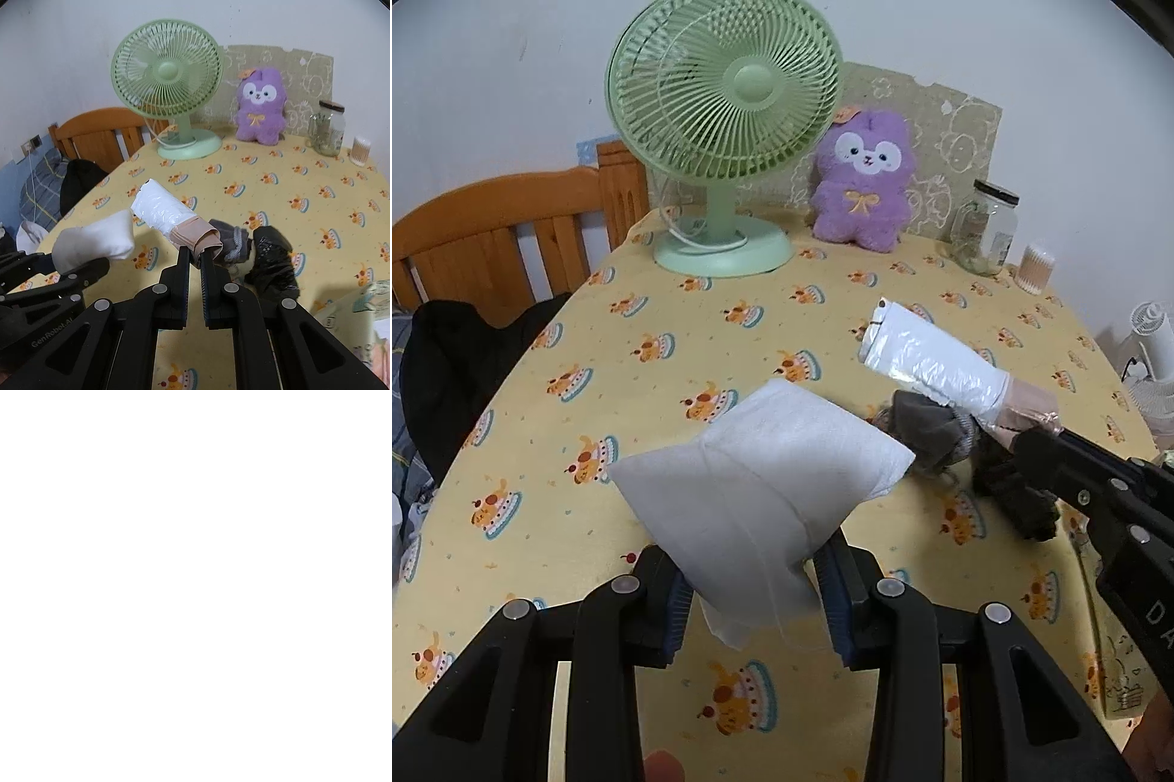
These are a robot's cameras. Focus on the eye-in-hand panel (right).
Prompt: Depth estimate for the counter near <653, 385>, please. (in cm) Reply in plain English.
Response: The z-distance from the camera to the counter near <653, 385> is 25.8 cm.

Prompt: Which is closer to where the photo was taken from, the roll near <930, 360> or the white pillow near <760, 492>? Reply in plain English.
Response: Of the roll near <930, 360> and the white pillow near <760, 492>, the shallower in depth is the white pillow.

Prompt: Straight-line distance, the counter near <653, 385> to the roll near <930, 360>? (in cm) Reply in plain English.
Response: The distance of the counter near <653, 385> from the roll near <930, 360> is about 19.7 cm.

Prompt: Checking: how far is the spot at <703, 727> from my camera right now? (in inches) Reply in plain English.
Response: The distance from the camera to the spot at <703, 727> is 4.3 in.

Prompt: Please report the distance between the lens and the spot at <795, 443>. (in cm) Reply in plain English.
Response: The camera is separated from the spot at <795, 443> by 11.3 cm.

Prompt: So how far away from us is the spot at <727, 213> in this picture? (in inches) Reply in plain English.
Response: Relative to the camera, the spot at <727, 213> sits at a depth of 15.7 in.

